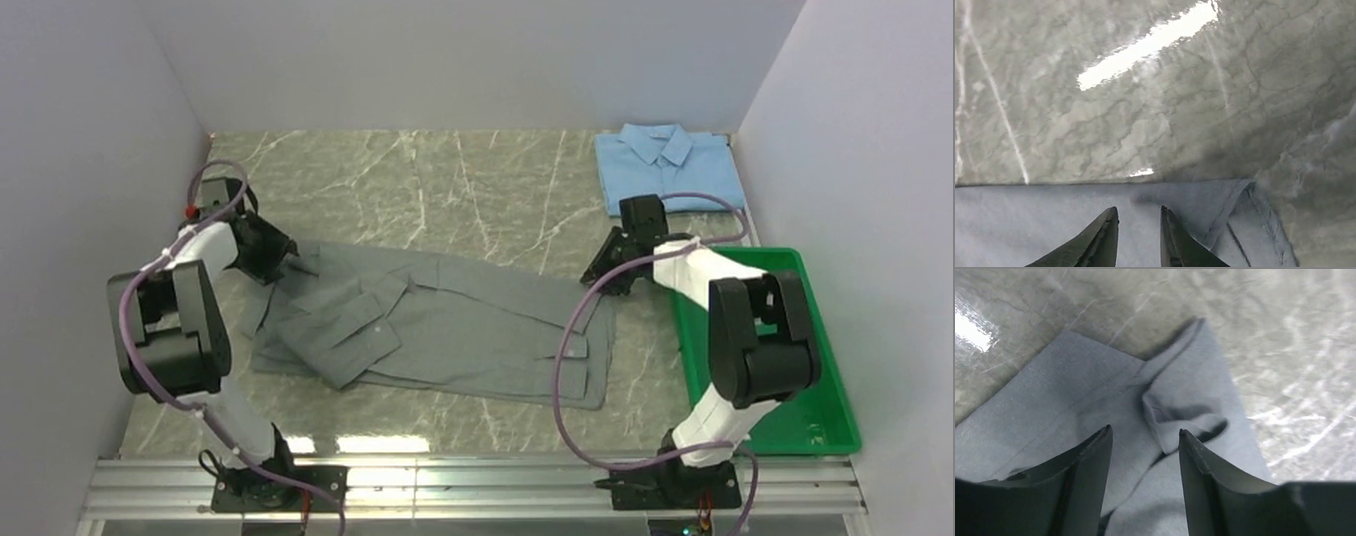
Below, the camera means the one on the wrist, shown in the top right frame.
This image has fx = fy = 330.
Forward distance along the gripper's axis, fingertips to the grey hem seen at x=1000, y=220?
approx. 1.6 in
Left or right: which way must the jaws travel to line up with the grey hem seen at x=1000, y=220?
left
